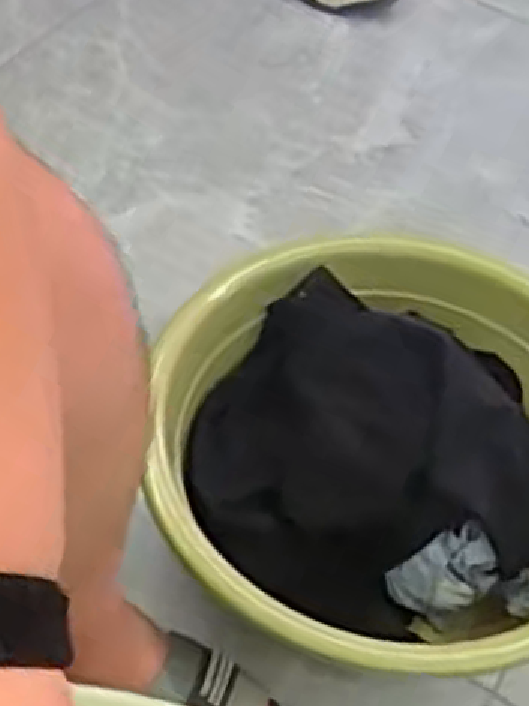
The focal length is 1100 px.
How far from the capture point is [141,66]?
125.0 centimetres

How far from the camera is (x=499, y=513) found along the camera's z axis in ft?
2.60

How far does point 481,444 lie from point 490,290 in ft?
0.48

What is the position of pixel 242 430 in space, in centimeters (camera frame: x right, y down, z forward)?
(-1.7, 5.8, 82.3)

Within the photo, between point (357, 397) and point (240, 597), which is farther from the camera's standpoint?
point (357, 397)

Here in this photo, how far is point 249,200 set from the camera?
1.16m

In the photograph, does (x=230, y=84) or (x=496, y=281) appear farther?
(x=230, y=84)

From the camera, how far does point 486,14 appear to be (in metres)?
1.30

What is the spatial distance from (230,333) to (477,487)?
22.9 cm

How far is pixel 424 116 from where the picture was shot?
1.20m

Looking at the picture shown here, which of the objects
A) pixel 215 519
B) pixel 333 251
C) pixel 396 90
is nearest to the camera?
pixel 215 519

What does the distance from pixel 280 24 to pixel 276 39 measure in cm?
2.1

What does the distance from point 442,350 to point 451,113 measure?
0.43 metres

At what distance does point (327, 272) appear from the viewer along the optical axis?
919mm

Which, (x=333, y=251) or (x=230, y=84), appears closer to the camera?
(x=333, y=251)

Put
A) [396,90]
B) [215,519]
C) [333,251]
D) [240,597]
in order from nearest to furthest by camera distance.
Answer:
[240,597] → [215,519] → [333,251] → [396,90]

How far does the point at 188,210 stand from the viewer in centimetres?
114.9

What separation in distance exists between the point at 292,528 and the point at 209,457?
0.08 meters

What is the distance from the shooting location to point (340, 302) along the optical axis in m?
0.91

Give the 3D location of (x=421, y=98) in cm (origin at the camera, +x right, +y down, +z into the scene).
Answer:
(17.2, -27.9, 120.7)

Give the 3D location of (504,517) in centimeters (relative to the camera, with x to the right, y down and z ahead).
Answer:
(17.1, 11.8, 79.5)

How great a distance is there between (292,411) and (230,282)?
0.12m

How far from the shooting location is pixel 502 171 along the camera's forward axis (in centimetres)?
114.1
